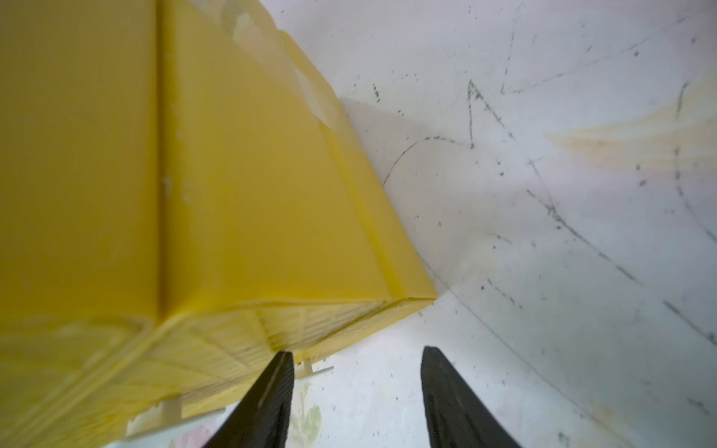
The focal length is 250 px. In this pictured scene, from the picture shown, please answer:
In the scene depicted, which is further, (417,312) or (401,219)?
(401,219)

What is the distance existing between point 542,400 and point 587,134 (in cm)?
13.4

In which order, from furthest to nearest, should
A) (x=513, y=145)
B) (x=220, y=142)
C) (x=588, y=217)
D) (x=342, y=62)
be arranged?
(x=342, y=62) → (x=513, y=145) → (x=588, y=217) → (x=220, y=142)

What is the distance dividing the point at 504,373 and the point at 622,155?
4.84 inches

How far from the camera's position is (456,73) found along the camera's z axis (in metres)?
0.190

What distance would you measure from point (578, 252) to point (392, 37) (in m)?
0.216

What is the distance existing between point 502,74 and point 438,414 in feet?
0.634

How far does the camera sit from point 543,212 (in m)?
0.142

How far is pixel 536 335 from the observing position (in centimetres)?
13.0

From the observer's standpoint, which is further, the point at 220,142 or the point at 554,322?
the point at 554,322

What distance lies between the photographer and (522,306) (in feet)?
0.446

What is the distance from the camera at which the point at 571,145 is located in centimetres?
14.3

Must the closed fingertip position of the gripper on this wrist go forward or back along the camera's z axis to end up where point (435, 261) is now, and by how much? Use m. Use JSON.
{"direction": "forward", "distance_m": 0.069}

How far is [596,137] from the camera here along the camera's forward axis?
138 millimetres

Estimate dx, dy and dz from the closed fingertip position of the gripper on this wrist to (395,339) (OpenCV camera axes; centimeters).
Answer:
(2.6, 2.2, 7.0)

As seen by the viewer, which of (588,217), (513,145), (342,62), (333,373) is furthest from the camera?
(342,62)

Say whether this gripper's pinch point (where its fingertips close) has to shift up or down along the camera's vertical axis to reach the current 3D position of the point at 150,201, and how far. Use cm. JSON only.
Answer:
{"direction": "up", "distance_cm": 5.4}

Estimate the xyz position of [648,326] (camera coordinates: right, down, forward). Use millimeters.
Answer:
(131, 44, 112)

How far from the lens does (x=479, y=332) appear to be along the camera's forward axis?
5.64 inches

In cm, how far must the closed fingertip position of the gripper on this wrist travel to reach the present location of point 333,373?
10.1

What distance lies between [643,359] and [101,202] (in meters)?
0.193

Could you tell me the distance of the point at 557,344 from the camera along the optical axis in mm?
125

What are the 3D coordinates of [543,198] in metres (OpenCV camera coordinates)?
(0.108, -0.012, 0.144)

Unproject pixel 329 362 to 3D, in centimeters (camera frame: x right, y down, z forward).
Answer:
(-1.9, 9.8, 18.5)

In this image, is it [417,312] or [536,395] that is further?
[417,312]

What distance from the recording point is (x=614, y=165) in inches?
5.16

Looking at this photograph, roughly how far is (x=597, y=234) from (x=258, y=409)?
0.167 metres
